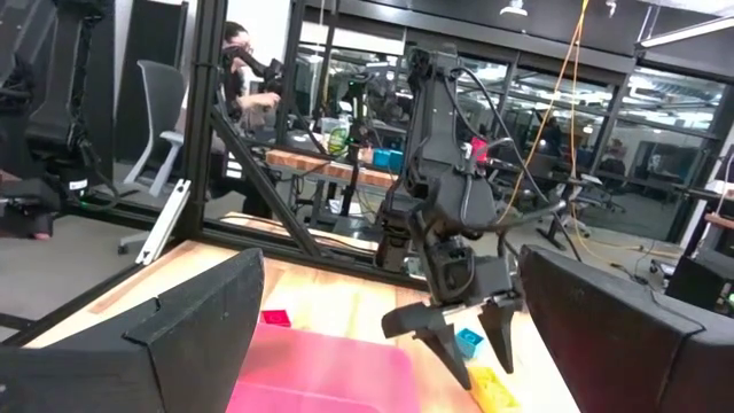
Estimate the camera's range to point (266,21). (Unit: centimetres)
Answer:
~307 centimetres.
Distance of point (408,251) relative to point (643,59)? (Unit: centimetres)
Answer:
~508 centimetres.
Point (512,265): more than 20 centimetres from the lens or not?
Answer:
Yep.
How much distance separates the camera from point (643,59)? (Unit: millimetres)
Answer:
~4249 millimetres.
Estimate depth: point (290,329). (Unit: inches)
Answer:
~14 inches.
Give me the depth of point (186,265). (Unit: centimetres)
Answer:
~57 centimetres.
